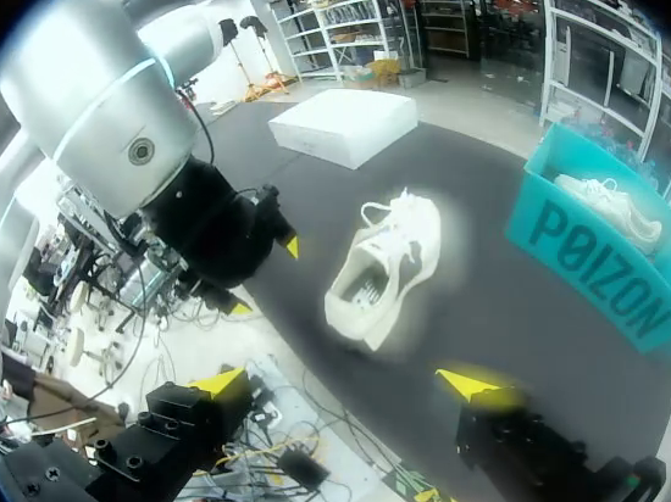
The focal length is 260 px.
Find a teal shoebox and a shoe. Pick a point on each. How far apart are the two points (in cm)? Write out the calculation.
Teal shoebox: pixel (556, 238), depth ≈ 30.4 cm
Shoe: pixel (394, 252), depth ≈ 33.3 cm
Difference across the image ≈ 27.6 cm
Depth difference = 33.3 − 30.4 = 2.9 cm
Total distance = √(difference across the image² + depth difference²) = √(27.6² + 2.9²) = 27.8 cm
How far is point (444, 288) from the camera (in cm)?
39.5
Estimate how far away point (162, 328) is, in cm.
152.0
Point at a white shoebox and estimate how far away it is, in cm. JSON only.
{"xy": [343, 126], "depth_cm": 55.6}
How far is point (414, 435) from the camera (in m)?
0.297
